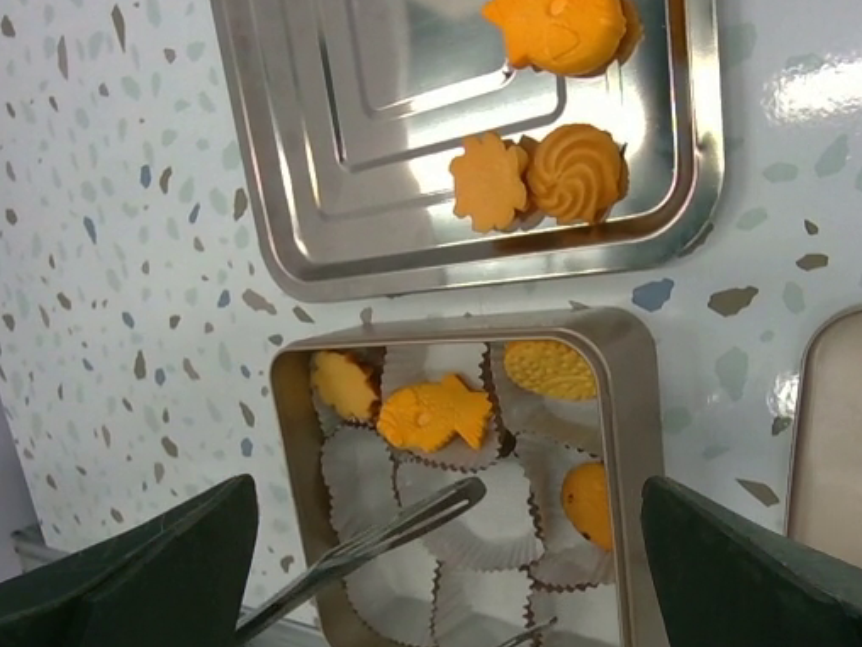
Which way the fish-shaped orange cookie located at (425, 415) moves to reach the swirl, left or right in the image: right.
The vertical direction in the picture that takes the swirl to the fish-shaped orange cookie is down.
